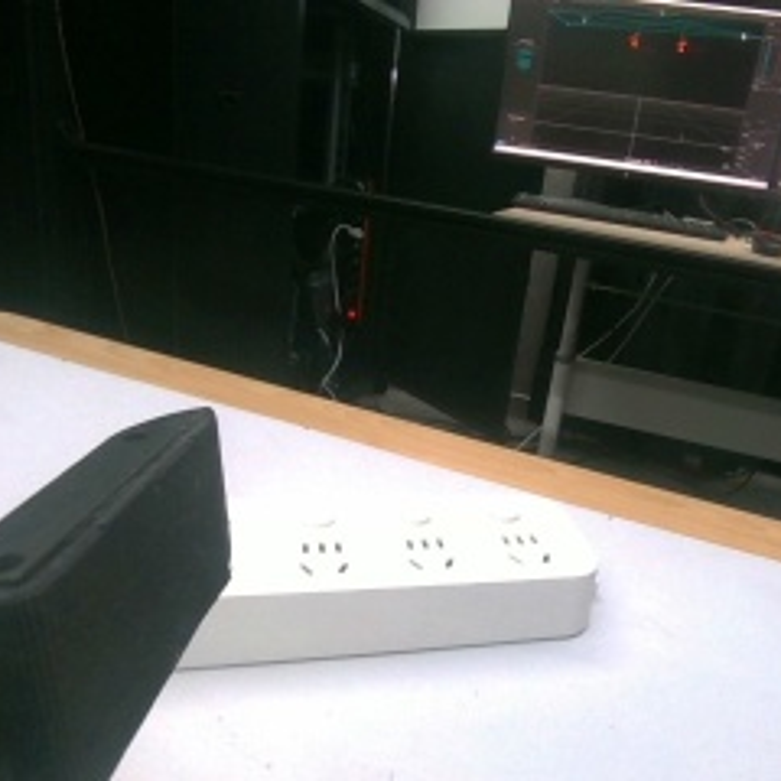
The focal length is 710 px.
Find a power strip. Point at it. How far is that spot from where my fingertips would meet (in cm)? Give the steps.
Where the fingertips would meet: pixel (520, 431), depth ≈ 11.2 cm
Power strip: pixel (356, 580), depth ≈ 26.6 cm
Ahead = object depth - fingertip depth = 26.6 - 11.2 = 15.4 cm
Right of the fingertips ≈ -5.0 cm
Down from the fingertips ≈ 6.5 cm
Straight-line distance = √(ahead² + right² + down²) = √(15.4² + (-5.0)² + 6.5²) = 17.4 cm
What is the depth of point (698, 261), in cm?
113.7
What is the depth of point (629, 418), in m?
1.892
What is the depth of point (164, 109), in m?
1.410
